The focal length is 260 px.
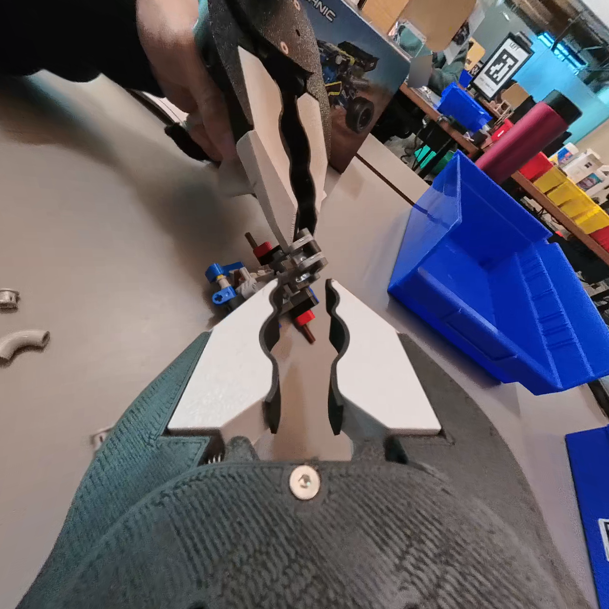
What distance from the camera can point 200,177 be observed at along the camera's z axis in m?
0.24

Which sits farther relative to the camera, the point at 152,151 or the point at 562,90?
the point at 562,90

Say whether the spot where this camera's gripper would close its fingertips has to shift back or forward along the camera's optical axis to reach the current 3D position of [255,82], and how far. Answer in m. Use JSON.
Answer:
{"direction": "back", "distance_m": 0.020}

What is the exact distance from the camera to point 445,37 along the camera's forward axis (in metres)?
1.21

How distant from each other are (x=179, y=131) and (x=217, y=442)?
23.2 centimetres

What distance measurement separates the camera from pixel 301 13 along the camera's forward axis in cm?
16.2

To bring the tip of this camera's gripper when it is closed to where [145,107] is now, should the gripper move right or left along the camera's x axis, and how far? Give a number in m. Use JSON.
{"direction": "left", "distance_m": 0.158}

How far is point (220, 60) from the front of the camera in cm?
11.9

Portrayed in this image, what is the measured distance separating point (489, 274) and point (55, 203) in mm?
581

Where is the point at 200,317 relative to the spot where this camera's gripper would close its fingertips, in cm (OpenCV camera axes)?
(-7.0, 2.3, 2.0)

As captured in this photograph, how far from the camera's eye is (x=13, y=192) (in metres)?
0.16

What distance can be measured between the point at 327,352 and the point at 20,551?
0.580 feet

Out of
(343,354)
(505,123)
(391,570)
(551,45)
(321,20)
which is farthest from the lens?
(551,45)

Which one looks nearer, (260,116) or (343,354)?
(343,354)

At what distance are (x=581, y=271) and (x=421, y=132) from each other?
1.27 m

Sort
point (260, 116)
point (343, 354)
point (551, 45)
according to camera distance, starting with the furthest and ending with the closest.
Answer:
point (551, 45) → point (260, 116) → point (343, 354)

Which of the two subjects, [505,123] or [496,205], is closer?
[496,205]

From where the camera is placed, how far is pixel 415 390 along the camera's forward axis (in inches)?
2.85

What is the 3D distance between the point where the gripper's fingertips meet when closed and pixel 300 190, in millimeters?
62

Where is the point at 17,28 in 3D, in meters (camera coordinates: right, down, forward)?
(-0.171, -0.165, 0.153)

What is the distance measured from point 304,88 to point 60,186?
175 millimetres

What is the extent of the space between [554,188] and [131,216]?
1.93 meters

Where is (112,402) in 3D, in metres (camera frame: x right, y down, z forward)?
(-0.097, 0.049, 0.129)

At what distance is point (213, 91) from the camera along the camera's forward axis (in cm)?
14.3

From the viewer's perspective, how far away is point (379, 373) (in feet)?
0.25

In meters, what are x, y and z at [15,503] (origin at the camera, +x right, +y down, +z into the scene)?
(-0.112, 0.077, 0.099)

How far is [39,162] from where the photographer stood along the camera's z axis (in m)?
0.17
